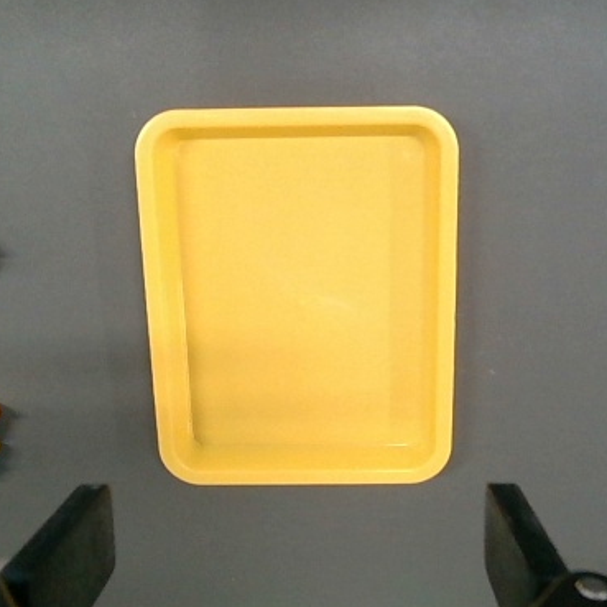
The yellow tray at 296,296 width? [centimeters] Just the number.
27

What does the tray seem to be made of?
Smooth, glossy plastic

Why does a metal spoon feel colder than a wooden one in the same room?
Metal conducts heat away from your hand faster than wood does.

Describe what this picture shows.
An empty yellow rectangular tray with rounded corners sits on a plain grey surface, with two dark gripper fingers at the bottom edge of the view.

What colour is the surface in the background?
Grey

